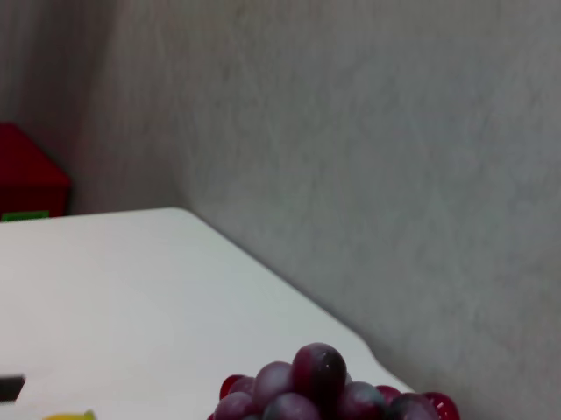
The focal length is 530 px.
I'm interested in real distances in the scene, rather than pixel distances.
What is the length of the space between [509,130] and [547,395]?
0.279 meters

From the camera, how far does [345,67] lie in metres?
0.672

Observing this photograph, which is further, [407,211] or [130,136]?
[130,136]

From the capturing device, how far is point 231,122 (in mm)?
831

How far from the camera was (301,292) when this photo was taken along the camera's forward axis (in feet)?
2.529

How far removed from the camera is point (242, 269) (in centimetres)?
75.5

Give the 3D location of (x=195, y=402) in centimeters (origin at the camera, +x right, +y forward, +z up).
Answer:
(-8.4, 49.3, -17.7)

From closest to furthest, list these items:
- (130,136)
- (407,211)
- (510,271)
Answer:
(510,271) → (407,211) → (130,136)

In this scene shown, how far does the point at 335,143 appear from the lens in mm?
704

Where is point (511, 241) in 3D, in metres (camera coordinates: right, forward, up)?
(0.238, 0.566, -0.032)

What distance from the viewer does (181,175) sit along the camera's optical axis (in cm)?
93.7

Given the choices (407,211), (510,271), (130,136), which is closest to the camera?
(510,271)

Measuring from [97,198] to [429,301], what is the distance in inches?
30.39

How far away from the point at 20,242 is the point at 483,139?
21.84 inches

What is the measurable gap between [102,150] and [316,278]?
0.593m

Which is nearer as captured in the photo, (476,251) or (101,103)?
(476,251)

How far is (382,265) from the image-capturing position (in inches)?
26.85

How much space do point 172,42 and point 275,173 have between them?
31.5cm

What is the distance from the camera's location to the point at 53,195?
1.107 metres

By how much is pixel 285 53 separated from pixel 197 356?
1.387 ft

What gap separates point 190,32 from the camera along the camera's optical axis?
0.865 metres

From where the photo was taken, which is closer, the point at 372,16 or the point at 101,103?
the point at 372,16

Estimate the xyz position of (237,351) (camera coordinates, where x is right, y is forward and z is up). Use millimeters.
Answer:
(-54, 580, -153)
